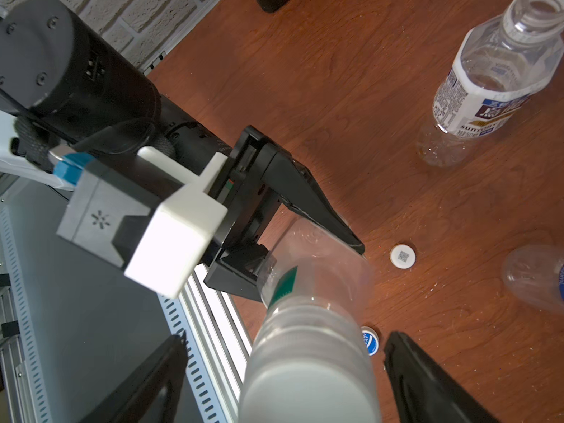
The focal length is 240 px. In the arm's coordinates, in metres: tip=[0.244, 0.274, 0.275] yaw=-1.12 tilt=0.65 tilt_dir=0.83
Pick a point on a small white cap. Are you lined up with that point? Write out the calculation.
Small white cap: pixel (403, 255)
Going straight down, the gripper lands at: (289, 349)
Gap right in the image ≈ 0.084 m
Gap up in the image ≈ 0.027 m
Image right, in the arm's axes = (cos(yaw), sin(yaw)) = (cos(-1.12), sin(-1.12)) = (0.436, -0.900)
Image up, in the arm's axes = (-sin(yaw), cos(yaw)) = (0.900, 0.436)
Move = gap right * image right + gap up * image up = 0.084 * (0.436, -0.900) + 0.027 * (0.900, 0.436) = (0.061, -0.064) m
Target = tip + move = (0.244, 0.274) + (0.061, -0.064) = (0.305, 0.210) m
Length of the move = sqrt(0.061^2 + (-0.064)^2) = 0.088 m
Lined up (within 0.02 m)? 0.088 >= 0.02, so no
